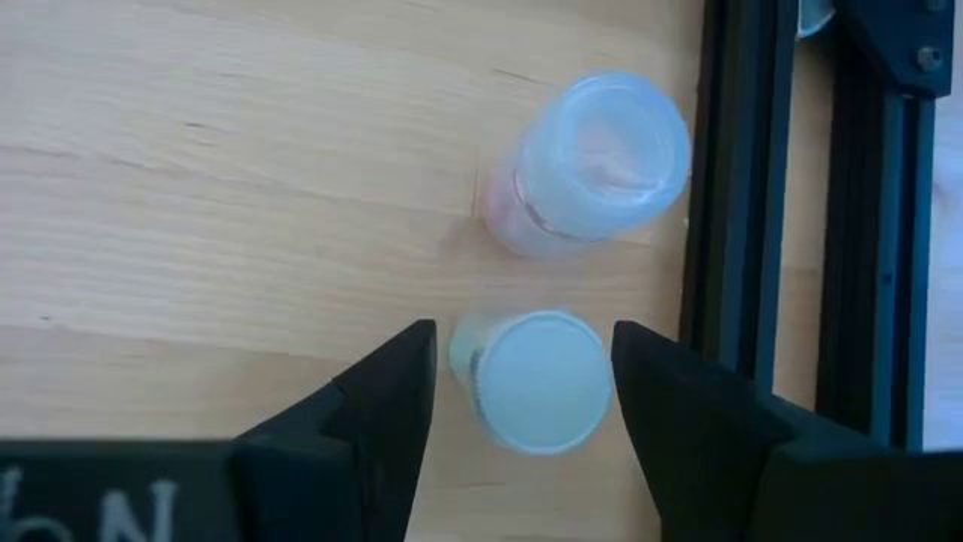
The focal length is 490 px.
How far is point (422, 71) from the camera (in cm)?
15.0
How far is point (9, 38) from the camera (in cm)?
12.9
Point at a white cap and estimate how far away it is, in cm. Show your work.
Position in the image: (543, 369)
Endpoints: (543, 312), (543, 453)
Span in the image = 453 − 312 = 141 px
Real span ≈ 2.5 cm
Distance = focal length × real span / span in the image = 490 × 2.5 / 141 = 8.7 cm
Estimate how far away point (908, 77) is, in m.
0.152
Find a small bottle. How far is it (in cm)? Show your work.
Position in the image: (593, 175)
Endpoints: (534, 124), (642, 222)
Span in the image = √((642 − 534)² + (222 − 124)²) = 146 px
Real span ≈ 3.0 cm
Distance = focal length × real span / span in the image = 490 × 3.0 / 146 = 10.1 cm
